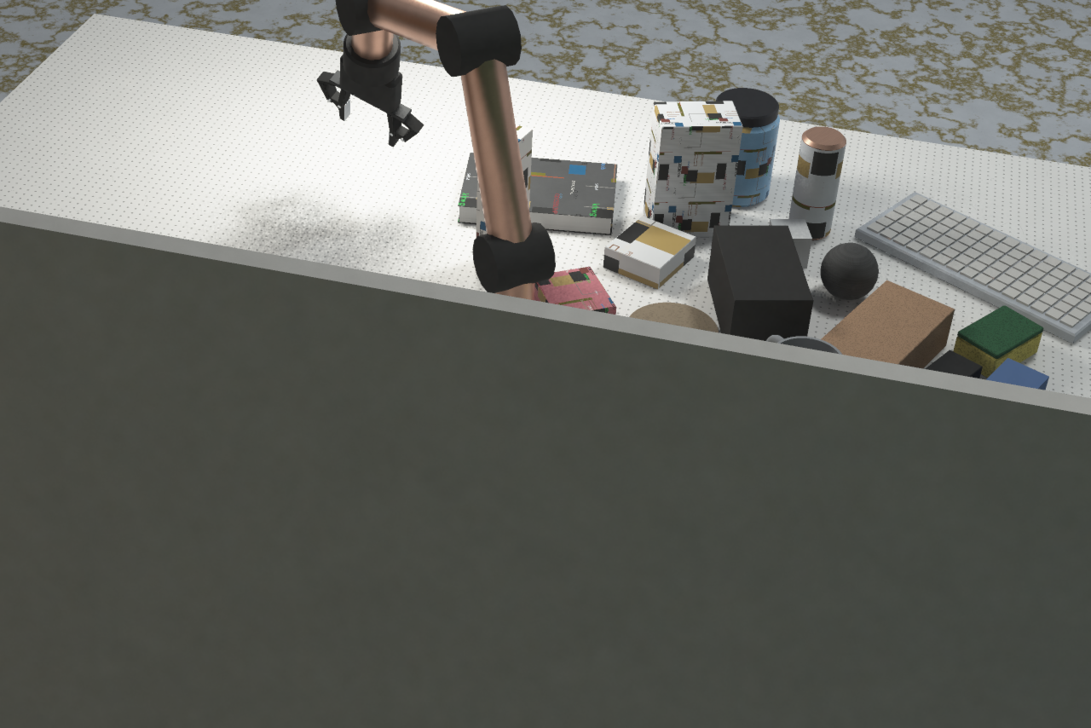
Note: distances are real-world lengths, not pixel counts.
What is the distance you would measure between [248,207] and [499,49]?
1.734 feet

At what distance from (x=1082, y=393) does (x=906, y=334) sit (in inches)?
8.15

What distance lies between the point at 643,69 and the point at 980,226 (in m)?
1.999

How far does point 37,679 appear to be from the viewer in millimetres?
1649

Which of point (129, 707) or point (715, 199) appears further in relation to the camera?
point (715, 199)

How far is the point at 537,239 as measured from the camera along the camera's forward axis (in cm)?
168.1

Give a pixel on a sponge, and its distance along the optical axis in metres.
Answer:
(998, 339), 1.817 metres

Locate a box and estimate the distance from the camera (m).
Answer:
(649, 252), 1.933 m

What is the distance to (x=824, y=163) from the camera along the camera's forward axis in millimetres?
1954

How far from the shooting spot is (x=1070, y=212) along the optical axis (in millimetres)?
2105

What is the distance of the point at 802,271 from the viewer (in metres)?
1.833

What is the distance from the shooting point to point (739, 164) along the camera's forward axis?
2.035 m

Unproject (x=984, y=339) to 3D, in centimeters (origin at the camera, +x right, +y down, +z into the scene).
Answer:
(48.4, -2.7, 181.6)

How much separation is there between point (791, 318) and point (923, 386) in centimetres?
61.6

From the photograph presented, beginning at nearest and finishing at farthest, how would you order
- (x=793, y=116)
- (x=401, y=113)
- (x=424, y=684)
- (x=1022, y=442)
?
1. (x=1022, y=442)
2. (x=424, y=684)
3. (x=401, y=113)
4. (x=793, y=116)

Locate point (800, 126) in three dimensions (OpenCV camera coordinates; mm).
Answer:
(348, -324, 2251)

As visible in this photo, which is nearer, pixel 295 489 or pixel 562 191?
pixel 295 489

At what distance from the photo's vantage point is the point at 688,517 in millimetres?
1318

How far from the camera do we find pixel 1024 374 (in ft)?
5.753
